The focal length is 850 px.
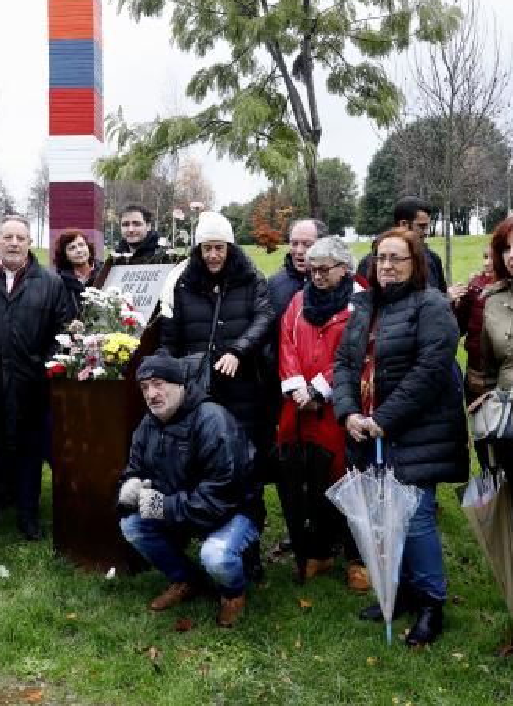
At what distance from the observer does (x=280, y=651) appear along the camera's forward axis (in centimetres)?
410

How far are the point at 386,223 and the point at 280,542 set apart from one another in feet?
116

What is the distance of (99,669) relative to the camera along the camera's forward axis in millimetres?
3971

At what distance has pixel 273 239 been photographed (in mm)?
17029

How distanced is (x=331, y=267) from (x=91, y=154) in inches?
312

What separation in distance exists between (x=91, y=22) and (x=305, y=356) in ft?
28.2

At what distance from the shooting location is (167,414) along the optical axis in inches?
165

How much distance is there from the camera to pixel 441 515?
613 cm

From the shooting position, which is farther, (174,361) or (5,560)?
(5,560)

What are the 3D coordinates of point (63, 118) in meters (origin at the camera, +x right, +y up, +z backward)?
(-2.64, 3.21, -11.63)

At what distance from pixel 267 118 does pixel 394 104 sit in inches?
62.2

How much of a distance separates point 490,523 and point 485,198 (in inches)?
1587

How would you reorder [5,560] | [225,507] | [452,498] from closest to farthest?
[225,507] → [5,560] → [452,498]

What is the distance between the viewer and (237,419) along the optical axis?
4974 millimetres

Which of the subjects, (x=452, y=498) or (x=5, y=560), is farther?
(x=452, y=498)

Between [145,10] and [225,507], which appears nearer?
[225,507]

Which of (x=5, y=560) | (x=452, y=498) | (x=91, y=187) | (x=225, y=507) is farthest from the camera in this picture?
(x=91, y=187)

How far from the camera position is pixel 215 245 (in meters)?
4.78

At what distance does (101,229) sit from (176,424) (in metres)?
8.37

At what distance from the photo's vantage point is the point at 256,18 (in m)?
8.84

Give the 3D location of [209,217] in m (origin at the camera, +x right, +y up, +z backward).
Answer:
(-0.27, 0.77, -4.82)

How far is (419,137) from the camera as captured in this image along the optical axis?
14.9m

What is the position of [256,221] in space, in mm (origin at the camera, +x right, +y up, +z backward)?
(4, 5167, -33501)
